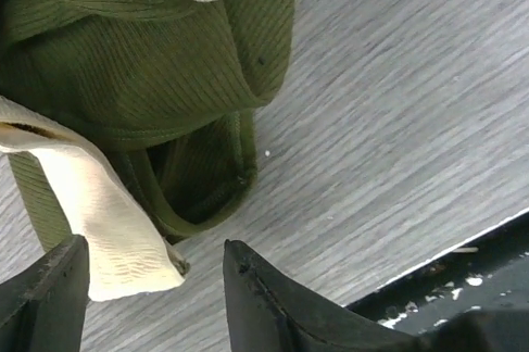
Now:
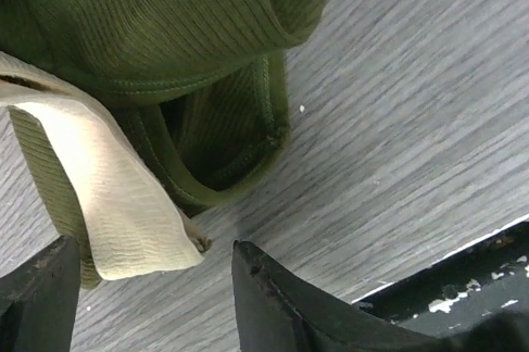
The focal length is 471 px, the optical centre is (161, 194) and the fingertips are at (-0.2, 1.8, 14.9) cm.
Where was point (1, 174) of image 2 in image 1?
out of view
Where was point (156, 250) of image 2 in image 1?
[142, 274]
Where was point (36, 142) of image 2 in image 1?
[32, 177]
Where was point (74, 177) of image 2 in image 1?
[67, 209]
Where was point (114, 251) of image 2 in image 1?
[103, 274]
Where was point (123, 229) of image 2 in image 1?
[112, 255]
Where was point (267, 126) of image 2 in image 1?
[238, 168]
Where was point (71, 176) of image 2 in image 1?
[64, 208]
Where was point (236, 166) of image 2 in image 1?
[210, 202]
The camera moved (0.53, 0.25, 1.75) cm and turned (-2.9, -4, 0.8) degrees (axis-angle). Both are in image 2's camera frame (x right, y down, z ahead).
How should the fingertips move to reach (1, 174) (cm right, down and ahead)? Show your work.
Same point in image 1: out of view, so can't triangulate
Estimated depth ≈ 18.3 cm
Right of the camera = (x − centre x) × depth / focal length = (1 − 161) × 18.3 / 471 = -6.2 cm
Down from the camera = (y − centre y) × depth / focal length = (174 − 194) × 18.3 / 471 = -0.8 cm
Offset = (right, down, depth) − fingertips = (-6.2, -0.8, 18.3) − (-0.2, 1.8, 14.9) = (-6.0, -2.6, 3.4) cm
Between the fingers? no
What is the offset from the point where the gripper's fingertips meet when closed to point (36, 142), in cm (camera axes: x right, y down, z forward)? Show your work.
Same point in image 1: (32, 177)
Lens distortion: small
Without the rotation = (32, 177) rotated by (2.9, 4, -0.8) degrees = (66, 155)
Shift in x = 66 − 36 = 30 px
Pixels from centre = 66 − 161 = -95 px
Depth = (focal length × move right − pixels from centre × move ahead) / shift = (471 × 0.53 − (-95) × 1.75) / 30 = (249.63 − (-166.25)) / 30 = 415.88 / 30 = 13.9 cm
Right of the camera = (x − centre x) × depth / focal length = (36 − 161) × 13.9 / 471 = -3.7 cm
Down from the camera = (y − centre y) × depth / focal length = (142 − 194) × 13.9 / 471 = -1.5 cm
Offset = (right, down, depth) − fingertips = (-3.7, -1.5, 13.9) − (-0.2, 1.8, 14.9) = (-3.5, -3.3, -1.0) cm
Between the fingers? no
